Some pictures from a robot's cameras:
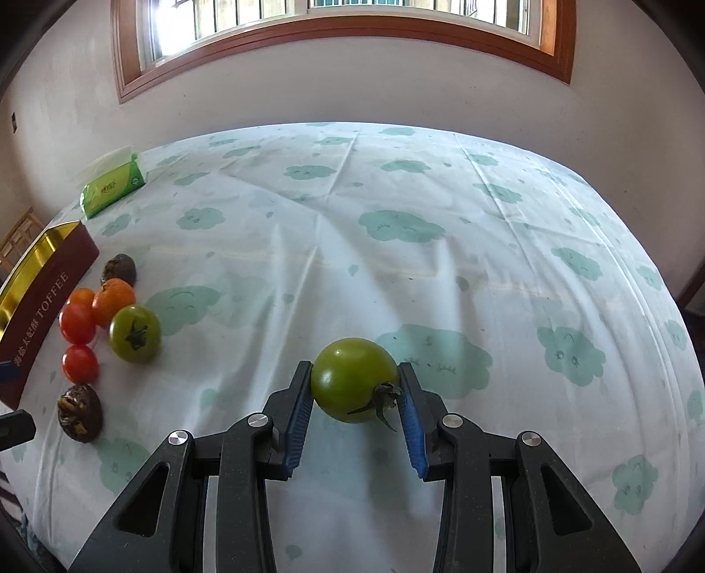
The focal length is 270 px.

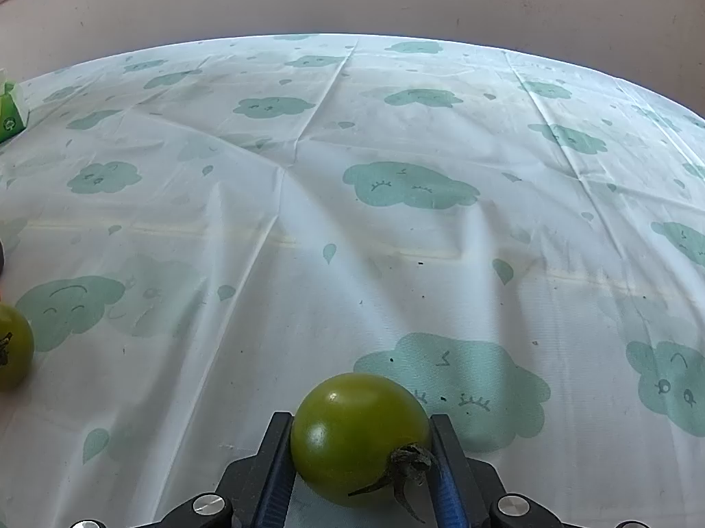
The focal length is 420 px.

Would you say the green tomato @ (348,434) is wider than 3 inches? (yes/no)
no
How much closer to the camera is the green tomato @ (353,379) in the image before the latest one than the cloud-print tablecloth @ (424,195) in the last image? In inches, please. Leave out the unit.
4.5
